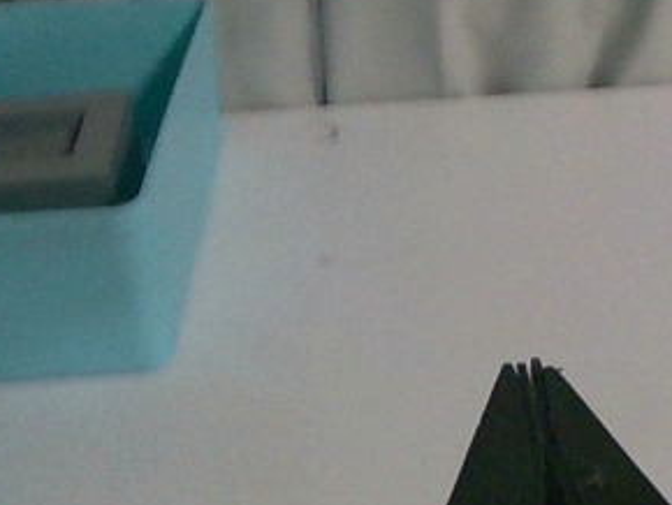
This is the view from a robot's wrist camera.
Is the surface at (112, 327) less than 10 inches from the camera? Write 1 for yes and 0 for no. 0
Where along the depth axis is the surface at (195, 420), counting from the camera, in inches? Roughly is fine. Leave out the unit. 17
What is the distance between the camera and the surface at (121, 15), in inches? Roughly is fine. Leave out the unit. 23
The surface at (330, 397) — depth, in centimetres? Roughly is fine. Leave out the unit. 44
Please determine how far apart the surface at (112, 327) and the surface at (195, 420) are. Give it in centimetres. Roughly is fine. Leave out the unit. 6
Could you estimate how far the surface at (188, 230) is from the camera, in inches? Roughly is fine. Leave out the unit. 20
